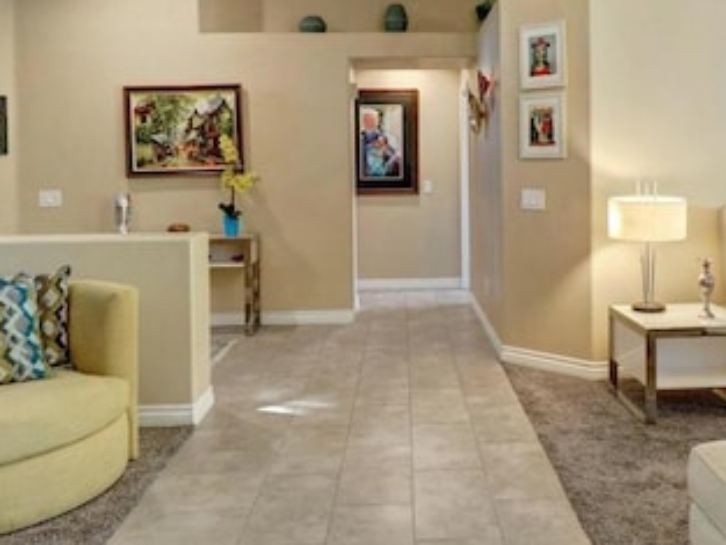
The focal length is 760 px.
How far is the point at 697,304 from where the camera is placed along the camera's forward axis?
4.29m

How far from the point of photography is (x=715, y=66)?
4.38 meters

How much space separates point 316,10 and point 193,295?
3440mm

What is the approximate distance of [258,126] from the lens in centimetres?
631

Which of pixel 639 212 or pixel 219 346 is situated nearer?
pixel 639 212

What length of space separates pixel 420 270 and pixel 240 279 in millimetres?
2367

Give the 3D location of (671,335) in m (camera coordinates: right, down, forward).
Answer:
(1.54, 0.31, 3.70)

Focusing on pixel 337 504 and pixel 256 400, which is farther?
pixel 256 400

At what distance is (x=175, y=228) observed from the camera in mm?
6285

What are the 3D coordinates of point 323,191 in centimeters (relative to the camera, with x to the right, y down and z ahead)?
(-31, -69, 636)

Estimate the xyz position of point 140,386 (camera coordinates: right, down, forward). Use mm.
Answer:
(-1079, 544, 3958)

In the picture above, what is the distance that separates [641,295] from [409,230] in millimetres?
3824

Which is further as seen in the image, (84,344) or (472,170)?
(472,170)

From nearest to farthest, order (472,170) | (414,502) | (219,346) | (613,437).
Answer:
(414,502), (613,437), (219,346), (472,170)

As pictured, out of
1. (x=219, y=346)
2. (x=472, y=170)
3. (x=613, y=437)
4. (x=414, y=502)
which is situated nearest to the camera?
(x=414, y=502)

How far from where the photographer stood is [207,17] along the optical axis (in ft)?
20.5

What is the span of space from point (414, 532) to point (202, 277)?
192 centimetres

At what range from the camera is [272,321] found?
6.49 m

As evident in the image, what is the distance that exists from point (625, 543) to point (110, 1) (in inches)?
222

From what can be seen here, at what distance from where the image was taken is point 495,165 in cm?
538

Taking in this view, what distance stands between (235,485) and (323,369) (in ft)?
6.01

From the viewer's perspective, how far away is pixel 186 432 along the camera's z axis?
3.86 metres

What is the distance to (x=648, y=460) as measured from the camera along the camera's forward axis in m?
3.26
